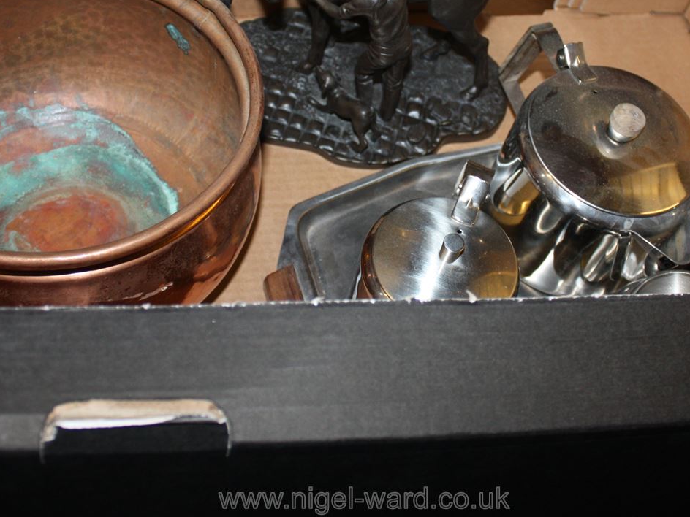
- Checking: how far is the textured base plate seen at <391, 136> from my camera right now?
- about 817 mm
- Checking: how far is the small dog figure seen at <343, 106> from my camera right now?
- about 803 mm
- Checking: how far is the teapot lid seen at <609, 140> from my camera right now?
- about 688 mm
